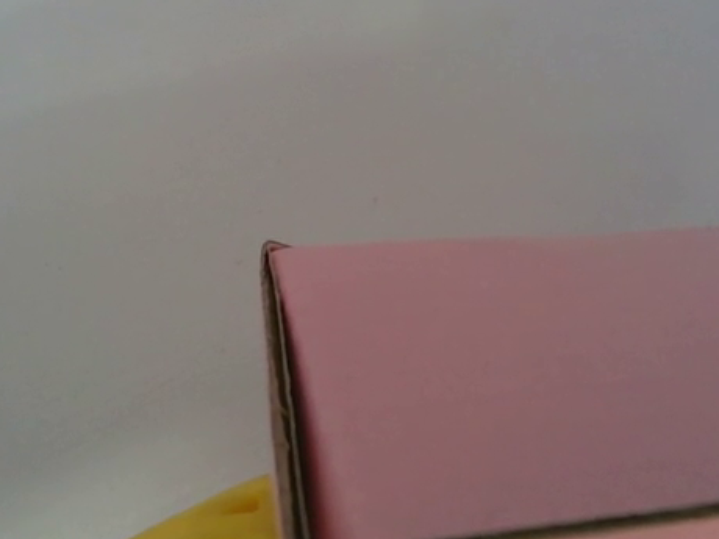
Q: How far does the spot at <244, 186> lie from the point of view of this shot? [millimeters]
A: 194 mm.
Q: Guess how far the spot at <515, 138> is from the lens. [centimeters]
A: 21.5 cm.
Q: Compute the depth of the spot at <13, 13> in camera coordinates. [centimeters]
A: 19.0 cm.
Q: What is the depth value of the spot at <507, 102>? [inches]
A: 8.5 in.
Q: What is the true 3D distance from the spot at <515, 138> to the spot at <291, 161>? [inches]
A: 3.1 in.
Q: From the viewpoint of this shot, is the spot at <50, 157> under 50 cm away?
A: Yes.
